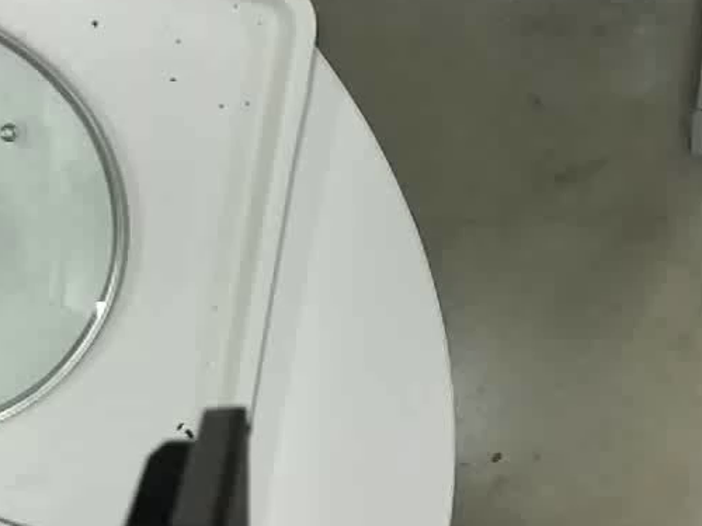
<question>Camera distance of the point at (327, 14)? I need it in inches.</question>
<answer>48.6 inches</answer>
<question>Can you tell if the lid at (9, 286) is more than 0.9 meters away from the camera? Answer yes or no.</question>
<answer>No</answer>
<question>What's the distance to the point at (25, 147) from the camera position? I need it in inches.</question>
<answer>22.4 inches</answer>
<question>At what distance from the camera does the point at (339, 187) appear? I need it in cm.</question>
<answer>60.6 centimeters</answer>
